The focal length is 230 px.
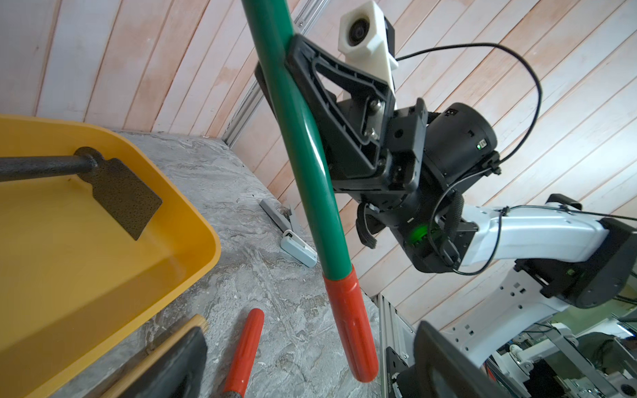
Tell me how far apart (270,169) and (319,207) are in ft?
2.227

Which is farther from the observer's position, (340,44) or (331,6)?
(331,6)

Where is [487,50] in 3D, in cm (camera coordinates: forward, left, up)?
(62.9, -44.4, 36.4)

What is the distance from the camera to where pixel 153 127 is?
1.716 feet

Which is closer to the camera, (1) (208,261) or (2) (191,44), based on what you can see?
(1) (208,261)

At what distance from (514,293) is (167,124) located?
2.518 ft

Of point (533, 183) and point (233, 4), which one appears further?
point (533, 183)

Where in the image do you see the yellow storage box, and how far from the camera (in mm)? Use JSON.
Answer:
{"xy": [94, 276], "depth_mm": 242}

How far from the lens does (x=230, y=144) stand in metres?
0.777

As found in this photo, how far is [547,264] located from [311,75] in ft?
1.452

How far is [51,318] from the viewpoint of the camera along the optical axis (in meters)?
0.198

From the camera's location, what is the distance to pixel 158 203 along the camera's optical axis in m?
0.291

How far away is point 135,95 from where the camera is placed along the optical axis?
44.3 centimetres

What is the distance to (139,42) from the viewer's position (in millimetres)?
390

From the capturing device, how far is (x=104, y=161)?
0.960 ft

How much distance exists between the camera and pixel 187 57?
0.480 m

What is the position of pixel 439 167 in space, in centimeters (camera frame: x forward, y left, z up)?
(21.0, -10.7, 2.6)

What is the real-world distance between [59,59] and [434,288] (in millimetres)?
970

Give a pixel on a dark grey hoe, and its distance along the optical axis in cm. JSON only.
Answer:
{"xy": [122, 198], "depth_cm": 29.7}

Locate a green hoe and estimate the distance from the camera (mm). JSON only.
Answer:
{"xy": [300, 152], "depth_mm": 123}
